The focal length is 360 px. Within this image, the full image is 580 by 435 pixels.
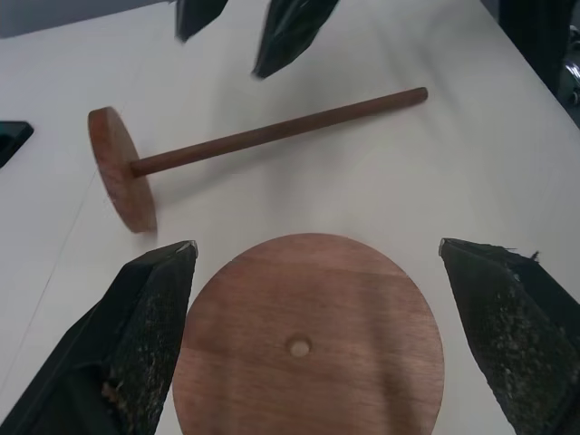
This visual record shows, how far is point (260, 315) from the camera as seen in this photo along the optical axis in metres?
0.20

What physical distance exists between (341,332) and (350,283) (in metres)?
0.03

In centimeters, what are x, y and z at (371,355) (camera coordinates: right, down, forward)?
(4.0, 6.7, 17.5)

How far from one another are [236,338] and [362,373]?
2.70 inches

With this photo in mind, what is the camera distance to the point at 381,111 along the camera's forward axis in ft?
0.93

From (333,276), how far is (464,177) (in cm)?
11.5

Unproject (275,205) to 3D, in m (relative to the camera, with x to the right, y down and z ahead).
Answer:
(-0.011, -0.010, 0.258)

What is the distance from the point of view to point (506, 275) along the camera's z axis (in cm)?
7.1

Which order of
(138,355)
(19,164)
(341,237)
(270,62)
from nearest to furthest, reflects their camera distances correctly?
1. (138,355)
2. (270,62)
3. (341,237)
4. (19,164)

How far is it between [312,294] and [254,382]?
5.5cm

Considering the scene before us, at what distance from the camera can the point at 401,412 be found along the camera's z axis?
6.23 inches

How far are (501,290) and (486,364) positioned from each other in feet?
0.06

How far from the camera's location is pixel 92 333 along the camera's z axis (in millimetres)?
59

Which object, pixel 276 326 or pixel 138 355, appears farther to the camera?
pixel 276 326

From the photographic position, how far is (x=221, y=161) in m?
0.29

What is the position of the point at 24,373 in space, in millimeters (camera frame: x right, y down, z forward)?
(-171, 100, 228)

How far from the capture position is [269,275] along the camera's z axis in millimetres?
214

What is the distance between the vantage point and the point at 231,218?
0.852 ft

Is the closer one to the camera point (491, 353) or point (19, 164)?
point (491, 353)

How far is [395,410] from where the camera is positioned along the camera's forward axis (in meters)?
0.16

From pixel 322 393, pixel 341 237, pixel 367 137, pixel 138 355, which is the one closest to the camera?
pixel 138 355

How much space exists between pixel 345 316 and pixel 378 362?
28mm

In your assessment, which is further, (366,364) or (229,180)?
(229,180)
